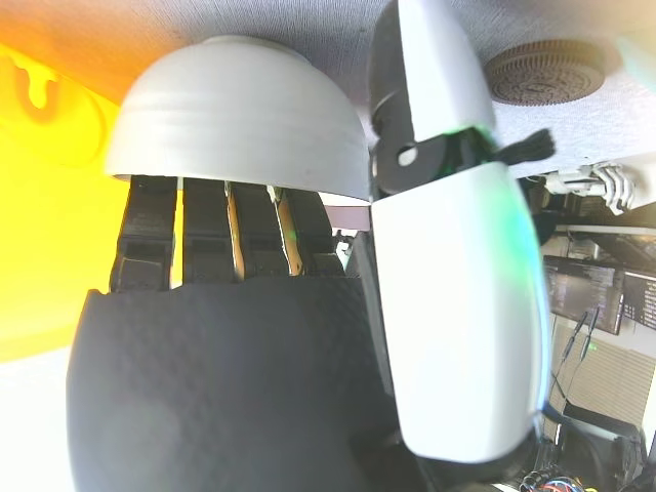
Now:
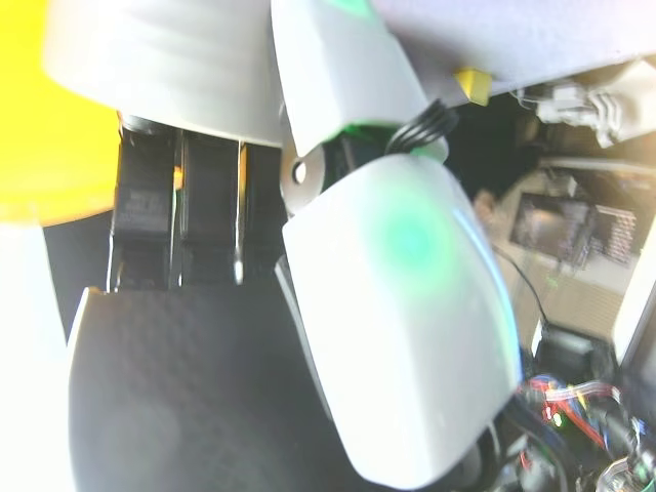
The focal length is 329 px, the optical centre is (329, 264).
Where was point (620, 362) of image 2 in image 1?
[649, 455]
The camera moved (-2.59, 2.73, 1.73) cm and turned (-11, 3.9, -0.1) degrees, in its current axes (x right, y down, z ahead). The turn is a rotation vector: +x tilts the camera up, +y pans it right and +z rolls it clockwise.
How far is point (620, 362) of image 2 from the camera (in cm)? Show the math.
Same point in image 1: (649, 455)
Lens distortion: too large to triangulate
Depth by eye ≈ 43.0 cm
